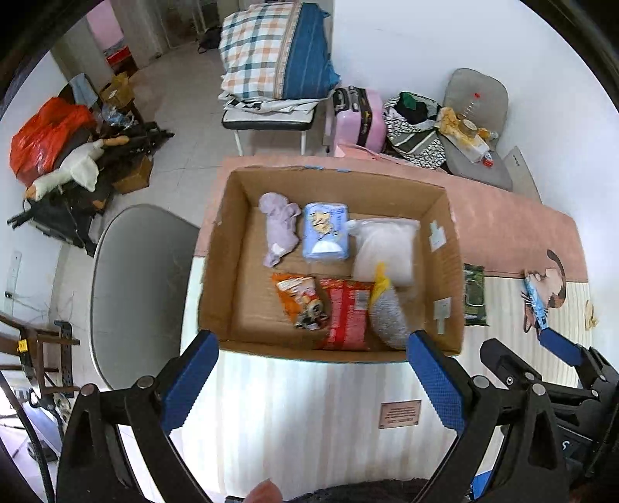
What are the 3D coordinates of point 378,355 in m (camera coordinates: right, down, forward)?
(0.088, 0.121, 0.286)

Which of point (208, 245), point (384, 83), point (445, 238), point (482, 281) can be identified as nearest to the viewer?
point (208, 245)

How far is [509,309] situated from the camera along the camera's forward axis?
1.222 ft

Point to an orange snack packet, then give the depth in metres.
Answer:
[301, 300], 0.328 metres

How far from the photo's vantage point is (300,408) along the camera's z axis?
327 millimetres

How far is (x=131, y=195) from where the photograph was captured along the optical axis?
1.298 metres

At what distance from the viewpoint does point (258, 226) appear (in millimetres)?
409

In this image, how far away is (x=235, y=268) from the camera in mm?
375

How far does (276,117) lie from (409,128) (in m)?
0.603

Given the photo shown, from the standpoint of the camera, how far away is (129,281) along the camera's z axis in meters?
0.307

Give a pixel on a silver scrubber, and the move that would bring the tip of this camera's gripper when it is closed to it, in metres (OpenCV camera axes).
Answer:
[388, 313], offset (0.105, 0.035, 0.178)

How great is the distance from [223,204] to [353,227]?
7.96 inches

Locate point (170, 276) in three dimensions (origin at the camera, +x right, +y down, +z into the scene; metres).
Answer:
(-0.278, 0.027, 0.406)

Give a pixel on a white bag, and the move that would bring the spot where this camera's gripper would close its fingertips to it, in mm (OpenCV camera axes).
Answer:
[386, 248], offset (109, -56, 206)

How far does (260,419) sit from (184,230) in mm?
400

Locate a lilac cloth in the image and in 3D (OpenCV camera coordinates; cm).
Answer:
(279, 228), at (-4.9, -5.2, 36.0)

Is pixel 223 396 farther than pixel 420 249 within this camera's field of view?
No

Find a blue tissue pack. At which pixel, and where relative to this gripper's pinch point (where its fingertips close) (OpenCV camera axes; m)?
(326, 234), offset (0.023, -0.080, 0.245)

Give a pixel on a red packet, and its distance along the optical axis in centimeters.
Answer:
(346, 314), 32.7 centimeters

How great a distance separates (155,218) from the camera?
1.231 ft

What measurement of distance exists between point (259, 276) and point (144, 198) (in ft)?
4.821

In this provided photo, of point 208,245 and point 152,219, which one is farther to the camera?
point 152,219

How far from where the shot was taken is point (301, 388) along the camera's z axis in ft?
1.106
